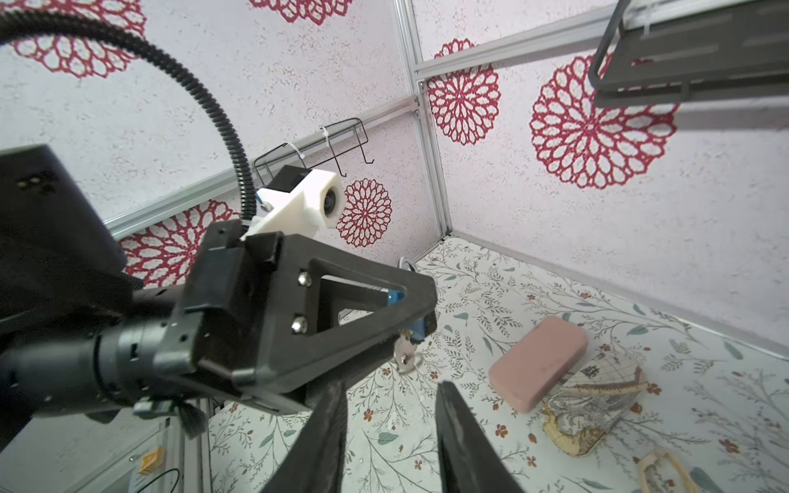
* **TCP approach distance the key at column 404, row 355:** 3.9 centimetres
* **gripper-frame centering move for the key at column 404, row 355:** right 0.8 centimetres; down 2.5 centimetres
